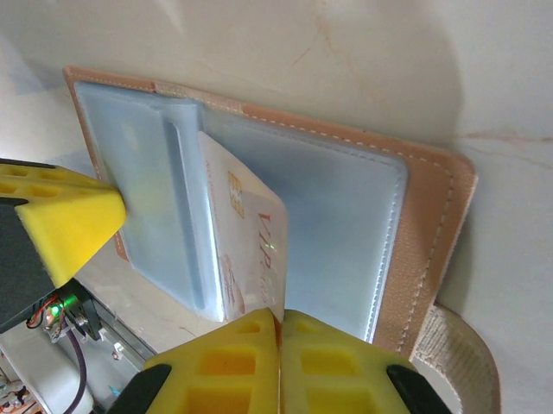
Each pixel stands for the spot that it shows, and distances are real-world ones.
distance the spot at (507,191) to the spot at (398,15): 3.9 centimeters
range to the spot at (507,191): 6.3 centimeters
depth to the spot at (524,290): 6.9 centimeters
